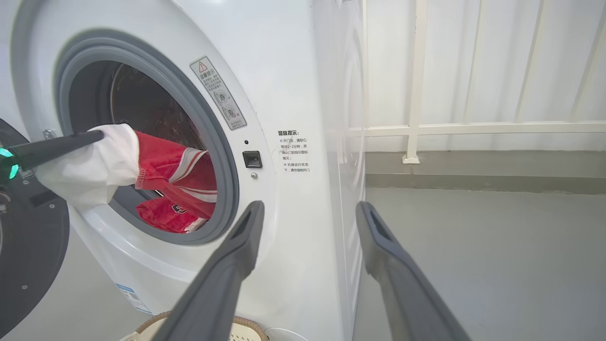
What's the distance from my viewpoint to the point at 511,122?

85.8cm.

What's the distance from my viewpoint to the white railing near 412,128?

95.4cm.

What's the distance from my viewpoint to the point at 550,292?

51.7cm.

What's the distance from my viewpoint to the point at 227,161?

30.1cm.

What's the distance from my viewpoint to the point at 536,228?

69.3cm.

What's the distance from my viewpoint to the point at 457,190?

92.8cm.

